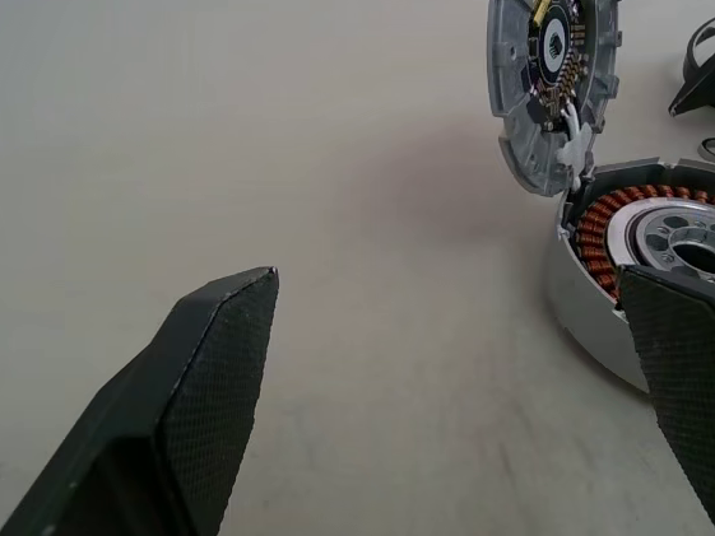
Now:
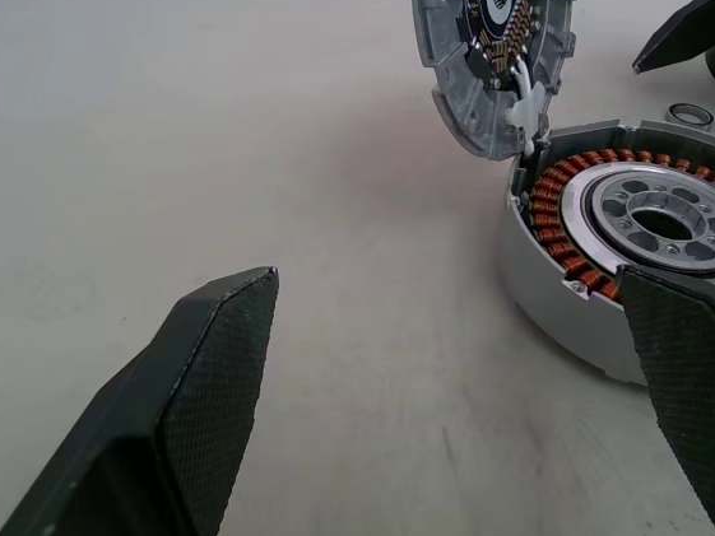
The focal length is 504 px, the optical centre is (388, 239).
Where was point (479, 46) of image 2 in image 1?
[536, 93]
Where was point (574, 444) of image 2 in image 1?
[621, 461]
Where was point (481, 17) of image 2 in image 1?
[538, 67]
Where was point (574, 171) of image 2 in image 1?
[617, 205]
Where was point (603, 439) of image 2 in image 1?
[648, 457]
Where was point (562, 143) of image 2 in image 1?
[605, 178]
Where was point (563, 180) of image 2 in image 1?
[608, 214]
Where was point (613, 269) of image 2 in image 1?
hidden
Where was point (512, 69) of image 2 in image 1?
[563, 111]
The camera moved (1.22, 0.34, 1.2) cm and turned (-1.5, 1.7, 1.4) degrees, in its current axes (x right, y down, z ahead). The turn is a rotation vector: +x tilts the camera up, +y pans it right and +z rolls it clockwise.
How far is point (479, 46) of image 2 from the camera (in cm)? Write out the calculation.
Same point in image 1: (536, 93)
Lens distortion: small
Without the rotation = (536, 93) rotated by (1.5, -1.7, -1.4) degrees = (517, 76)
Parallax in x = 517 - 479 = 38 px
Pixels from centre = 517 - 388 = 129 px
Depth = (focal length * move right - pixels from centre * move ahead) / parallax = (504 * 1.22 - 129 * 1.2) / 38 = (614.88 - 154.8) / 38 = 460.08 / 38 = 12.1 cm
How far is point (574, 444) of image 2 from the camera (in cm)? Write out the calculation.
Same point in image 1: (621, 461)
Lens distortion: small
Without the rotation = (621, 461) rotated by (1.5, -1.7, -1.4) degrees = (606, 437)
Parallax in x = 606 - 574 = 32 px
Pixels from centre = 606 - 388 = 218 px
Depth = (focal length * move right - pixels from centre * move ahead) / parallax = (504 * 1.22 - 218 * 1.2) / 32 = (614.88 - 261.6) / 32 = 353.28 / 32 = 11.0 cm
